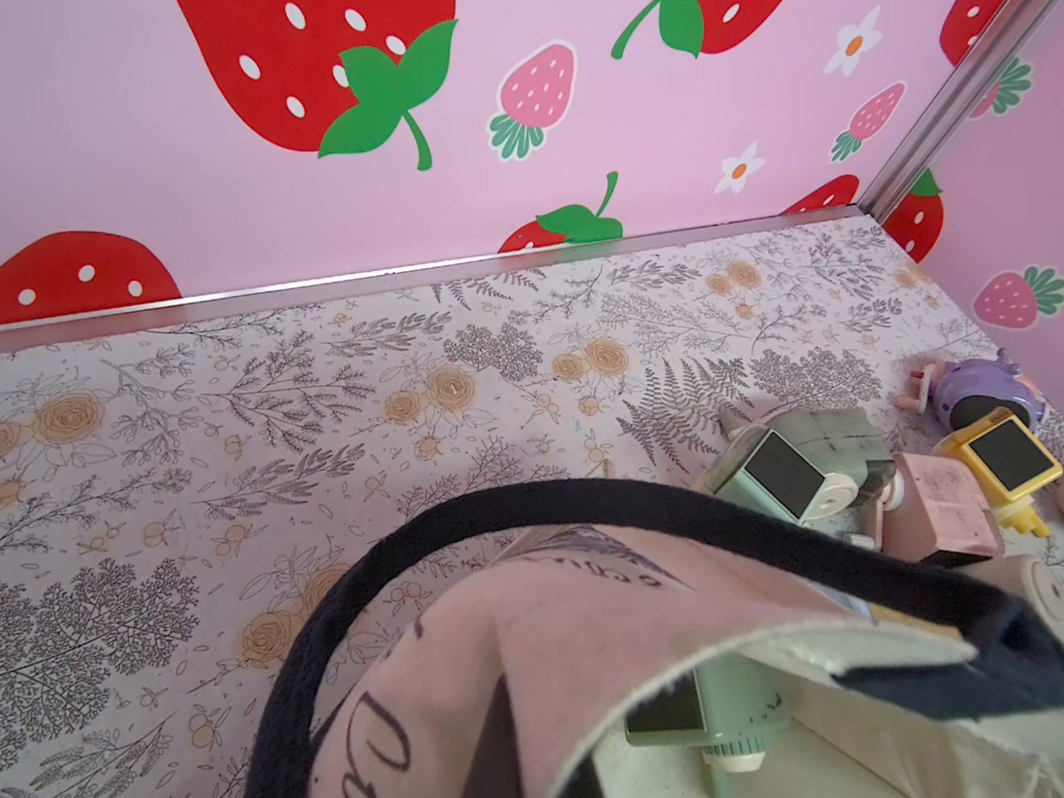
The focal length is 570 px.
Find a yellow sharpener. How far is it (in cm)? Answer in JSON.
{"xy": [1009, 461], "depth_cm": 42.7}
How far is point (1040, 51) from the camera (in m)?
0.594
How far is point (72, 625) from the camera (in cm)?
31.5
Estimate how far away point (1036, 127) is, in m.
0.610
